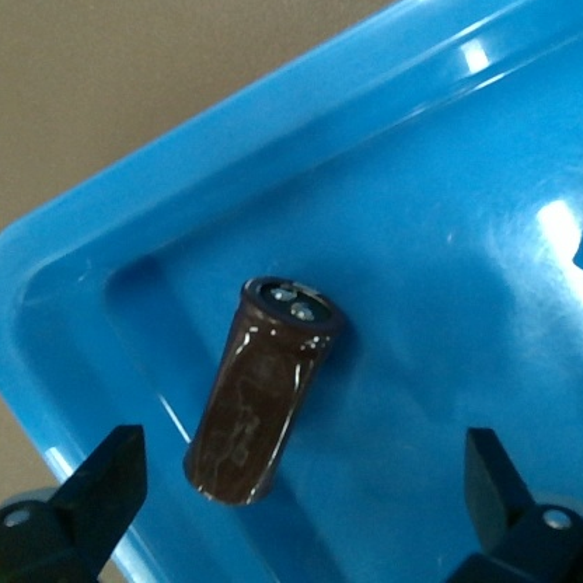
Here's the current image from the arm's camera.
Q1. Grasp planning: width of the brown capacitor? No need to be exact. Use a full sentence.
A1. The brown capacitor has a width of 23 millimetres.

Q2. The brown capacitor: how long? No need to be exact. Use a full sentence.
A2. The longest side of the brown capacitor is approximately 65 millimetres.

